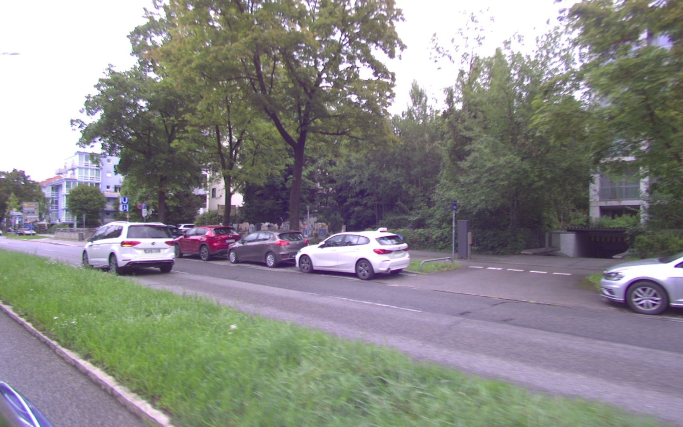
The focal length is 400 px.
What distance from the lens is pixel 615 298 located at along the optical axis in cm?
792

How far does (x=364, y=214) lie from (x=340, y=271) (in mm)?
22779

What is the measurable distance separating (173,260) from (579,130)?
41.2 ft

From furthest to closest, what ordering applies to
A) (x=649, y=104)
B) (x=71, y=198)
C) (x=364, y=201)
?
1. (x=71, y=198)
2. (x=364, y=201)
3. (x=649, y=104)

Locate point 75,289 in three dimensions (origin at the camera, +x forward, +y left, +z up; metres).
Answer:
(7.45, 4.97, -1.38)

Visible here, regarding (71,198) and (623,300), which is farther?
(71,198)

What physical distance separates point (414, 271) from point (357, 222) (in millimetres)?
25123

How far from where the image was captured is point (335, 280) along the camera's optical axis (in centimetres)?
1210

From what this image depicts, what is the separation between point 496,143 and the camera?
18522 mm

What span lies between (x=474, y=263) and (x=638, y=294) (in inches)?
287

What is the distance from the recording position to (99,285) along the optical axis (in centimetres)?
787

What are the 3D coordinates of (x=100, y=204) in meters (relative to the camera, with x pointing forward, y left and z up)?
(80.21, 48.40, 1.74)

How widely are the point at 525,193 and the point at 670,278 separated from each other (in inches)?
382

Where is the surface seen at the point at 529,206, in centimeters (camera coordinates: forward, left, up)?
(1999, -953, 33)

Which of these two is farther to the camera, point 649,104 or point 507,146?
point 507,146

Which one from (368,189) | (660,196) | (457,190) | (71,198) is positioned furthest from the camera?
(71,198)

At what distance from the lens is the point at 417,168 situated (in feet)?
109

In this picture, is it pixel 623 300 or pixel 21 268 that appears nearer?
pixel 623 300

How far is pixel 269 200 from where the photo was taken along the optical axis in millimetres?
43224

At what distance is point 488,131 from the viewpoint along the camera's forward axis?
19.9 metres

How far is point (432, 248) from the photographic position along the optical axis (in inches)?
850

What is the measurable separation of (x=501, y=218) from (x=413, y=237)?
15.9ft

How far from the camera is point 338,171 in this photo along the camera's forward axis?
41.9 m
